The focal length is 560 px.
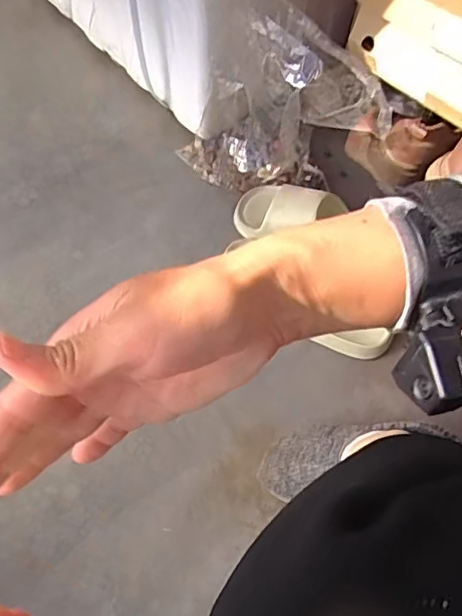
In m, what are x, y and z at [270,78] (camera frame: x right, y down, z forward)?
(0.046, -0.267, 0.677)

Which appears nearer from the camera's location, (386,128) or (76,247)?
(386,128)

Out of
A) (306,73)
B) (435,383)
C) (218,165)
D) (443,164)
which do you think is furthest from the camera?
(218,165)

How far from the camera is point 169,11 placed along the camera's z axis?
704 mm

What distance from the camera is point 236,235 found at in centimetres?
81.3

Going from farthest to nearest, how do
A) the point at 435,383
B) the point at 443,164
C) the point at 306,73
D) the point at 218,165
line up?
the point at 218,165 > the point at 443,164 > the point at 306,73 > the point at 435,383

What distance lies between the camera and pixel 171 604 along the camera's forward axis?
0.60 m

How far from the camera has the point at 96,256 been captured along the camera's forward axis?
780 millimetres

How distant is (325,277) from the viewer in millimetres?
240

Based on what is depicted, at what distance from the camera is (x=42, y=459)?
0.858 ft

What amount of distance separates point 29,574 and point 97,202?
0.50 m

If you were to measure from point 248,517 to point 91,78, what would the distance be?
72.8 centimetres

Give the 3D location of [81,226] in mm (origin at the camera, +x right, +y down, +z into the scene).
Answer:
(-214, -113, 798)

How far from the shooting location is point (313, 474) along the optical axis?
595mm

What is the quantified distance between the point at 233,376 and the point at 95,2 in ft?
2.62

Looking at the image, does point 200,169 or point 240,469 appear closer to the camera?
point 240,469

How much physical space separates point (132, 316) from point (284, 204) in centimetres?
60.0

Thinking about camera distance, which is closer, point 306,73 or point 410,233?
point 410,233

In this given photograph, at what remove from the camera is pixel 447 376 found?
230 mm

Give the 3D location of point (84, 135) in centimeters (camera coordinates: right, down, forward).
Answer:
(-23.0, -26.7, 88.7)

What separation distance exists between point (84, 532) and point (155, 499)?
0.296ft

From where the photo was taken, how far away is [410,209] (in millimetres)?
247

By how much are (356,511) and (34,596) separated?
0.49m
